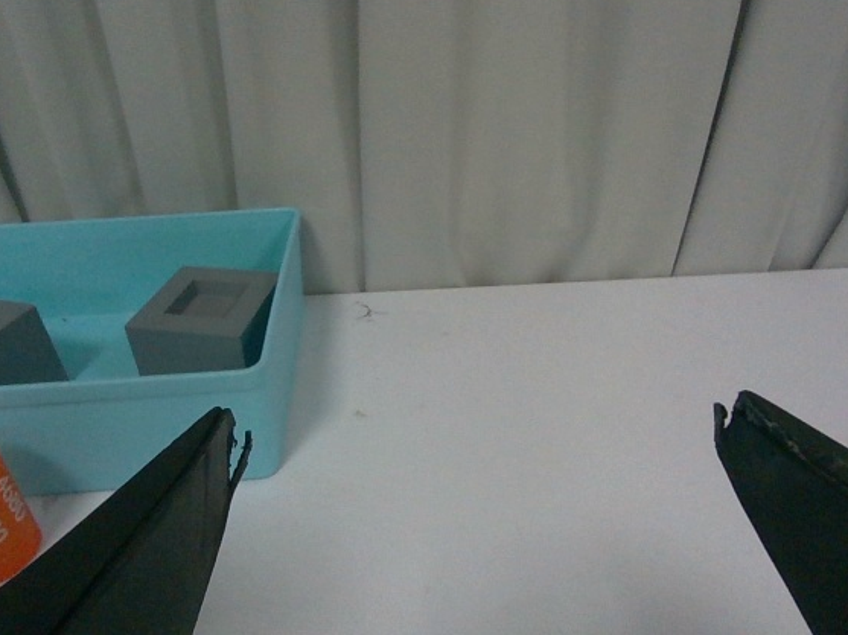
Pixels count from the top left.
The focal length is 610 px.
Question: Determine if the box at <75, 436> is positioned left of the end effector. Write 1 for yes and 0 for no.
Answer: 1

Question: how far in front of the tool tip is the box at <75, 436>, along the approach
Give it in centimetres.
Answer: 20.4 cm

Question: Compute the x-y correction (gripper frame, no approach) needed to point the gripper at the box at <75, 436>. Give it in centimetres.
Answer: 21.9 cm to the left / 21.0 cm down

